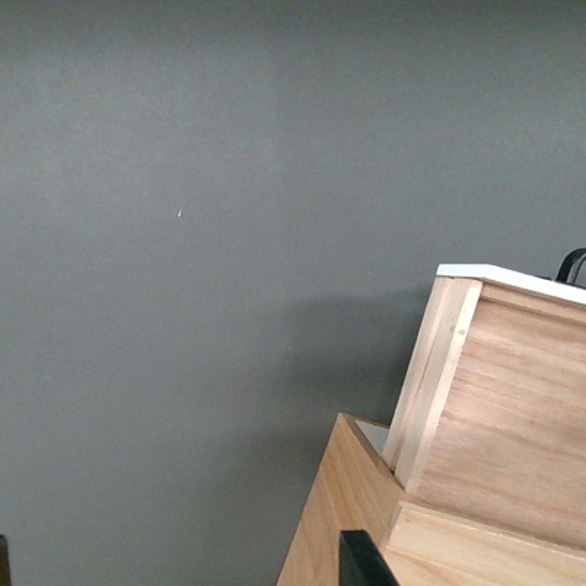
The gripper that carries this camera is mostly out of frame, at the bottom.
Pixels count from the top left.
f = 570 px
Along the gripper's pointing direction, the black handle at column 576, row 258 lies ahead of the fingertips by 25 centimeters.
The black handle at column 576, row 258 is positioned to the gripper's right.
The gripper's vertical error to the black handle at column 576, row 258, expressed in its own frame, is 11 centimeters up.
